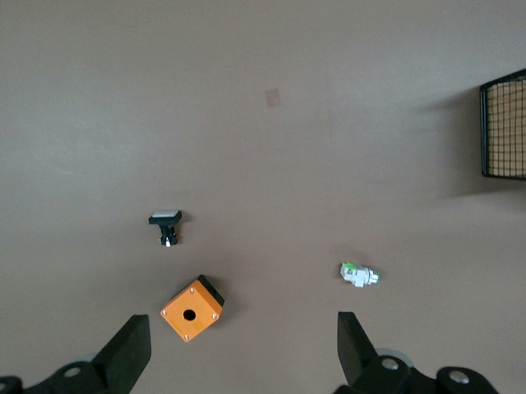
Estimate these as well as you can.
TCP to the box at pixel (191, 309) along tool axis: 0.35 m
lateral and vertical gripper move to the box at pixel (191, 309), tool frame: left: 0.11 m, down: 0.15 m
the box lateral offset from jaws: left: 0.11 m
